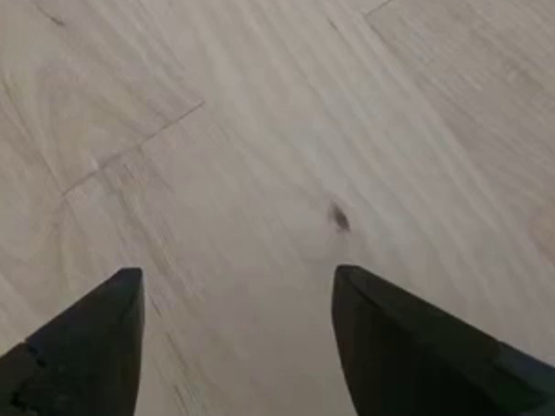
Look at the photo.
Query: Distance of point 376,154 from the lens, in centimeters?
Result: About 15.4cm from the camera.
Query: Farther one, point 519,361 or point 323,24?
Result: Point 323,24 is farther.
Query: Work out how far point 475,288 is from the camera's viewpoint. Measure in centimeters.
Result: The camera is 14.8cm from point 475,288.
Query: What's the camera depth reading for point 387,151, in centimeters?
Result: Looks like 15.4cm.
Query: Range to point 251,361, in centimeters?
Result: The camera is 14.9cm from point 251,361.
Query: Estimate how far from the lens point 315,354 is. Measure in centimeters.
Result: Estimated at 14.8cm.
